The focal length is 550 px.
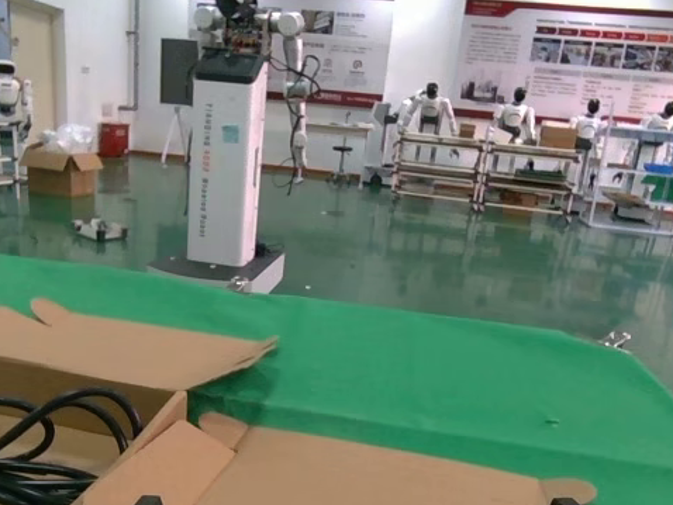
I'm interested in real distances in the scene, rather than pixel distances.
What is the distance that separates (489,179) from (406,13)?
2184 millimetres

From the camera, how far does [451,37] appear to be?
660.6cm

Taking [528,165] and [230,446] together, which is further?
[528,165]

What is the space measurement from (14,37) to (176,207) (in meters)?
2.831

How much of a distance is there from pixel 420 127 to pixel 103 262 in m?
4.311

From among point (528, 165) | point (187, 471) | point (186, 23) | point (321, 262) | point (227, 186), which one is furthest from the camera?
point (186, 23)

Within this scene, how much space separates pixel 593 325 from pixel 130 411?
3.333 meters

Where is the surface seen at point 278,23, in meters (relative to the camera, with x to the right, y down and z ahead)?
(-0.277, -1.079, 2.641)

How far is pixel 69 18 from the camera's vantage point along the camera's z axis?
253.16 inches

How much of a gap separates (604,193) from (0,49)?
6.646m

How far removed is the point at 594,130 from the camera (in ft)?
20.009

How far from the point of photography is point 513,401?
561 millimetres

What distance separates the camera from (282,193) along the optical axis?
20.306 ft

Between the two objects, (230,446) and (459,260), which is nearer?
(230,446)

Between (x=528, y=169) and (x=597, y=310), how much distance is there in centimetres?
319.1

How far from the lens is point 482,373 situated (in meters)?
0.616

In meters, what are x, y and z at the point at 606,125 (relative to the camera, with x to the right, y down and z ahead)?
(2.906, -1.362, 6.116)

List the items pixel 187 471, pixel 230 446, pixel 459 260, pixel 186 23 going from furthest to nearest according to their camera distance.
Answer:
pixel 186 23 > pixel 459 260 > pixel 230 446 > pixel 187 471

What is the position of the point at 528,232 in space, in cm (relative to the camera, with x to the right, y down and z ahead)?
(188.5, -18.8, 551.4)

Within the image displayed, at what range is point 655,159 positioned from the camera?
6043 mm

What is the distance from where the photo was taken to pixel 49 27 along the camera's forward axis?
6.251 meters

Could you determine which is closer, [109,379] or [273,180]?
[109,379]

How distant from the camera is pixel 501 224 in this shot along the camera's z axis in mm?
5761
